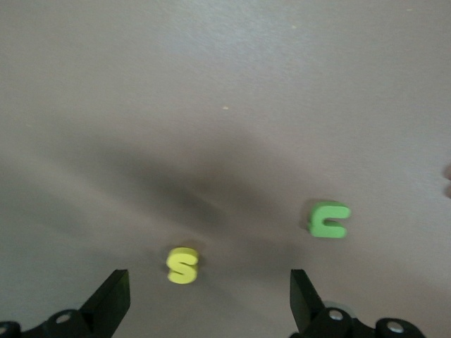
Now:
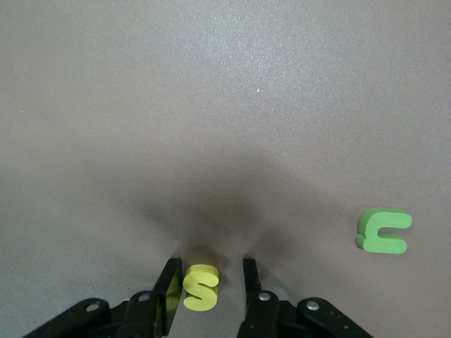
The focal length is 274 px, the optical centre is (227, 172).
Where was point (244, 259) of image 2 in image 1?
[219, 243]
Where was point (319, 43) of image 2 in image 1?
[276, 69]
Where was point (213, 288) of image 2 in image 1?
[192, 266]
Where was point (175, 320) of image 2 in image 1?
[163, 291]
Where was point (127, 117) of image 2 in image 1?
[118, 130]
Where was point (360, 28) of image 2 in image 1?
[309, 57]
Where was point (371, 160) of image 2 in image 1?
[319, 163]
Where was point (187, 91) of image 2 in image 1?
[167, 108]
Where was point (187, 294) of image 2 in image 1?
[171, 271]
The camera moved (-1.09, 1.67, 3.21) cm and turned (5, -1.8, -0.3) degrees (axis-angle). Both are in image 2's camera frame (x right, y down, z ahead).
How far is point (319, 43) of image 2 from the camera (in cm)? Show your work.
In image 1: (276, 69)
Lens distortion: small
With the camera's turn undone = (276, 69) rotated by (-5, 1.8, 0.3) degrees = (284, 95)
Disparity in y = 95 - 43 = 52 px
Pixels from centre = 95 - 172 = -77 px
Depth = (focal length × move down - pixels from centre × move ahead) / disparity = (274 × 1.67 - (-77) × 3.21) / 52 = (457.58 - (-247.17)) / 52 = 704.75 / 52 = 13.6 cm
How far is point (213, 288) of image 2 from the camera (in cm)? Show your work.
In image 1: (192, 266)
Lens distortion: small
With the camera's turn undone = (192, 266) rotated by (-5, 1.8, 0.3) degrees = (199, 293)
Disparity in x = 199 - 213 = -14 px
Pixels from centre = 199 - 227 = -28 px
Depth = (focal length × move right - pixels from centre × move ahead) / disparity = (274 × (-1.09) - (-28) × 3.21) / (-14) = (-298.66 - (-89.88)) / (-14) = -208.78 / (-14) = 14.9 cm
